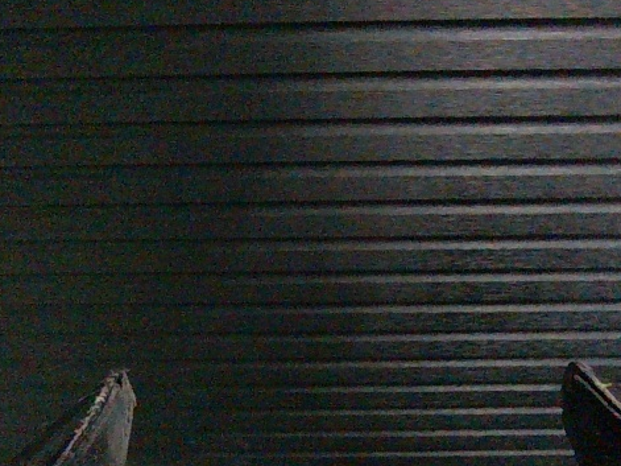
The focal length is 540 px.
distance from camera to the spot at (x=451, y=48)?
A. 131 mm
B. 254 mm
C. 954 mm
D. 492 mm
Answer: B
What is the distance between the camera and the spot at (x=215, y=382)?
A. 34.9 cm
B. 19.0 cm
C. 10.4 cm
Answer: A
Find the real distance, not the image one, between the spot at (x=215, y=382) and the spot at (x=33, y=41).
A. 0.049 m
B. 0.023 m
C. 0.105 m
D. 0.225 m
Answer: D
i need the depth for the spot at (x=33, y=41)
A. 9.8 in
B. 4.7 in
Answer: A
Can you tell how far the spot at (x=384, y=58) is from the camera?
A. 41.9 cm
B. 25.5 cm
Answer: B
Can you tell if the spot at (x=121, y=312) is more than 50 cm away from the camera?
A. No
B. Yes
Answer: A
